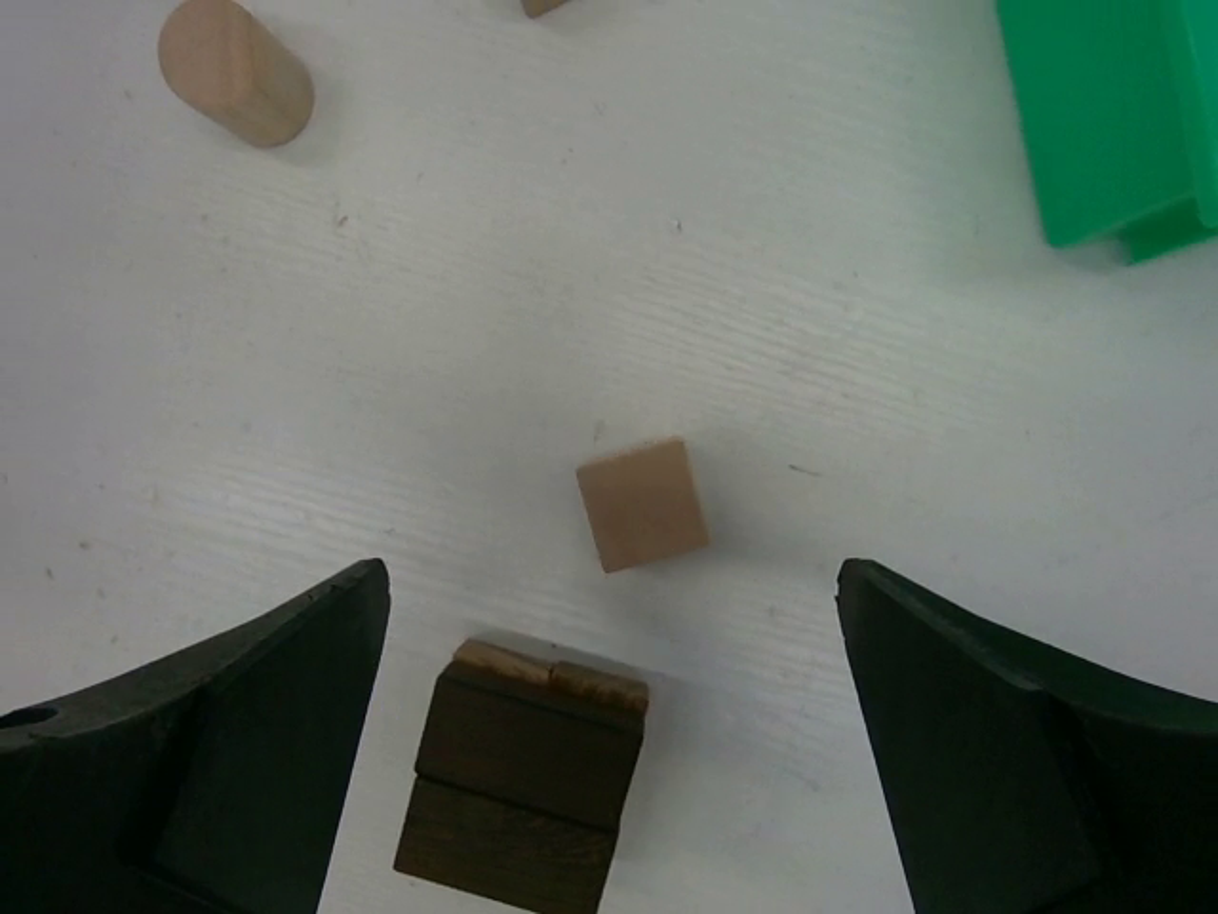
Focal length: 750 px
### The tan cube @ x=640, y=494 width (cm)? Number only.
2.9

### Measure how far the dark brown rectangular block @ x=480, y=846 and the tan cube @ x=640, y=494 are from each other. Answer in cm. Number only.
10.8

